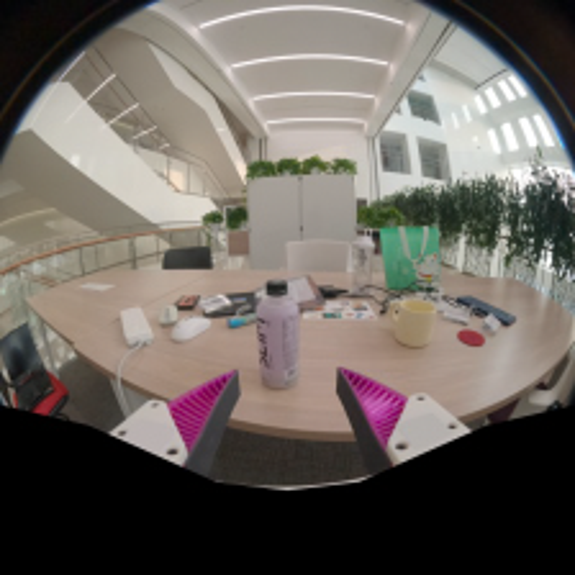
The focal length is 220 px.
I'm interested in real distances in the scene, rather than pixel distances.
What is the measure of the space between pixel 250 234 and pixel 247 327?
291.7 cm

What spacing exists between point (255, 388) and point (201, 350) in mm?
175

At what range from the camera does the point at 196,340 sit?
1.590ft

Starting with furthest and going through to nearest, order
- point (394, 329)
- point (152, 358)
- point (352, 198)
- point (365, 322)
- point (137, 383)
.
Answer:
point (352, 198) > point (365, 322) > point (394, 329) > point (152, 358) > point (137, 383)

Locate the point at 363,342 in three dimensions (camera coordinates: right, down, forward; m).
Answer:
(0.164, 0.125, 0.467)

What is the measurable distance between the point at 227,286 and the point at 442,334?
0.851m

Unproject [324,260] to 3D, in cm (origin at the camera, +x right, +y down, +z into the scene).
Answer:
(20.7, -14.9, 128.3)

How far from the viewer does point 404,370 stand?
35.0 centimetres

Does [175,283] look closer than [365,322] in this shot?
No

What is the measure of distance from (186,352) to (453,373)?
53.8cm

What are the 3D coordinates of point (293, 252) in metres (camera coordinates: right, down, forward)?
(0.029, -0.196, 1.309)

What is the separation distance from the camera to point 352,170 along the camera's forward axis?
2934 millimetres

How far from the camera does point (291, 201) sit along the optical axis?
10.131ft

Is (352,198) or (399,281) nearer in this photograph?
(399,281)

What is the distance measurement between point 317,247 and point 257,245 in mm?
2180

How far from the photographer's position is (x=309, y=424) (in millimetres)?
255

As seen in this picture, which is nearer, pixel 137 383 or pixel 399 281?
pixel 137 383

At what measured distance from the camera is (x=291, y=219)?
3.150m

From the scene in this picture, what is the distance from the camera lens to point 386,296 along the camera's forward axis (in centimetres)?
76.9

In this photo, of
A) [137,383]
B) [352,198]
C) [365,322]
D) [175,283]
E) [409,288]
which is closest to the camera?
[137,383]

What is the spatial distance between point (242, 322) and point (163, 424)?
1.639 ft

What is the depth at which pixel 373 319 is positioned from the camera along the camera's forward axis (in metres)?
0.586

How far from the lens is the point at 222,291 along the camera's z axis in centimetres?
88.9
